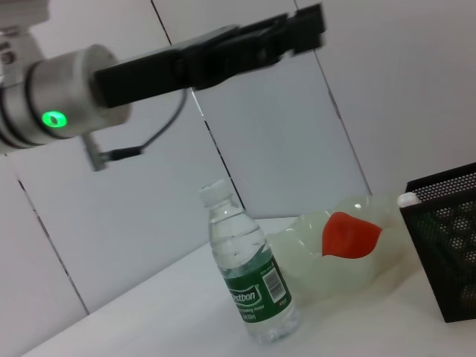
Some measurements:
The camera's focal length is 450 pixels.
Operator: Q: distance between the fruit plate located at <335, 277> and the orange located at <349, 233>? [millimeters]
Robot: roughly 64 mm
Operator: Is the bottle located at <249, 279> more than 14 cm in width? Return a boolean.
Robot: false
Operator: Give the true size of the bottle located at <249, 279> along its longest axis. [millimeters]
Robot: 171 mm, roughly.
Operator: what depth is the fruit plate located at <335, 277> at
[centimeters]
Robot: Estimated at 48.7 cm.
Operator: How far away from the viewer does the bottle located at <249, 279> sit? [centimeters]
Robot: I'd say 45.2 cm.
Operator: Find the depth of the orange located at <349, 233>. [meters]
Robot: Depth: 0.527 m.
